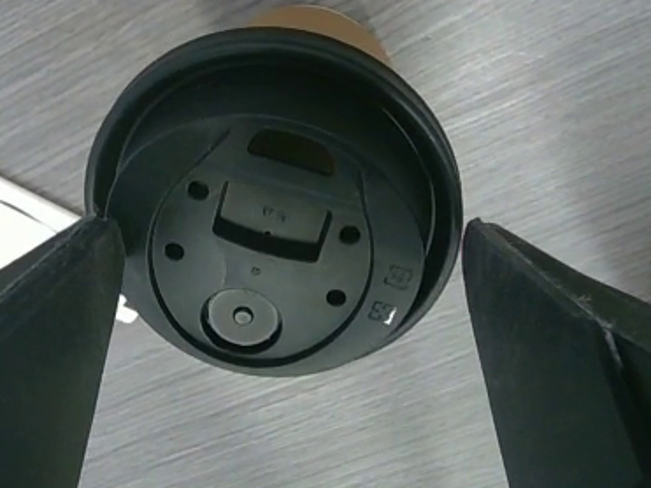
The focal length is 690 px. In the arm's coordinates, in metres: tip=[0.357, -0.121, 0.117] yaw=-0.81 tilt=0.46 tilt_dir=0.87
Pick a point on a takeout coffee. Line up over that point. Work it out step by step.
Takeout coffee: at (272, 137)
Going straight down, the gripper lands at: (291, 234)
Gap right in the image ≈ -0.004 m
Gap up in the image ≈ 0.022 m
Image right, in the arm's axes = (cos(yaw), sin(yaw)) = (cos(-0.81), sin(-0.81)) = (0.689, -0.724)
Image up, in the arm's axes = (-sin(yaw), cos(yaw)) = (0.724, 0.689)
Move = gap right × image right + gap up × image up = -0.004 × (0.689, -0.724) + 0.022 × (0.724, 0.689) = (0.013, 0.018) m
Goal = tip + move = (0.357, -0.121) + (0.013, 0.018) = (0.370, -0.103) m
Length of the move = √(0.013² + 0.018²) = 0.022 m
Lined up before the move (within 0.02 m)? 0.022 ≥ 0.02, so no
